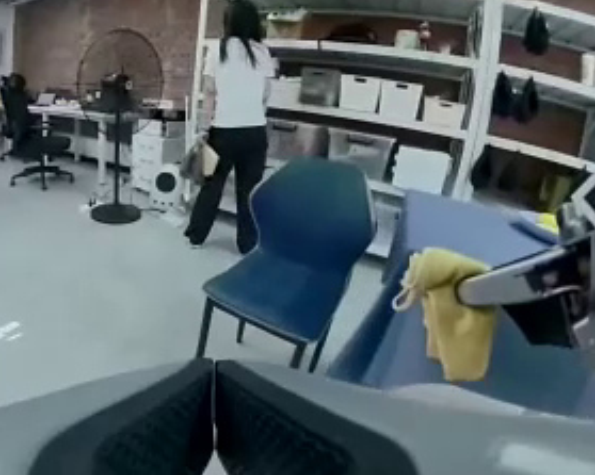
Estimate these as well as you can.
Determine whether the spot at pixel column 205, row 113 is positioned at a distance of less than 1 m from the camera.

No.

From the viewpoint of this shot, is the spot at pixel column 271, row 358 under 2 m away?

Yes.

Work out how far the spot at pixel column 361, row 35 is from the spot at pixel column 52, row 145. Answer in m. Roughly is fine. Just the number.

3.0

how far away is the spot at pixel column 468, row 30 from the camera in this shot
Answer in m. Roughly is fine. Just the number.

2.2

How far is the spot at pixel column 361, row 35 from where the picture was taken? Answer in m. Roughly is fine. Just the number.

1.9

